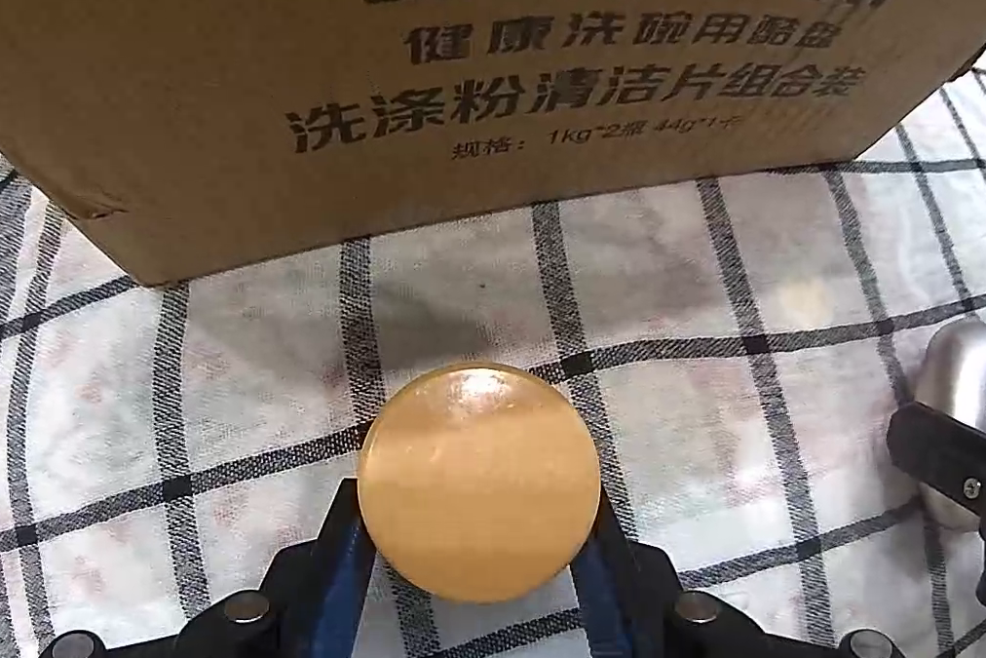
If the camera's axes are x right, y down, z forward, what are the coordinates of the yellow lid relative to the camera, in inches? (0.1, 0.8, 3.7)
